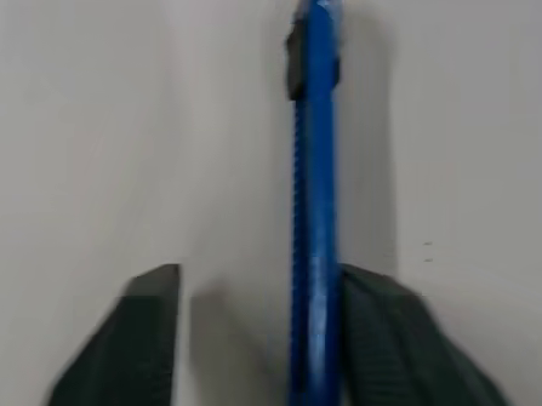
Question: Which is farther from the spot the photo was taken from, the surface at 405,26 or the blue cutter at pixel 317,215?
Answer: surface at 405,26

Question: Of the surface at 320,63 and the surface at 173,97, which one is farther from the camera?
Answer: surface at 173,97

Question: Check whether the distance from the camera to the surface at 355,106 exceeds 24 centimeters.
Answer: No

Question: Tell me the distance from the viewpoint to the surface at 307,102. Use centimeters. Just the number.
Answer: 11.5

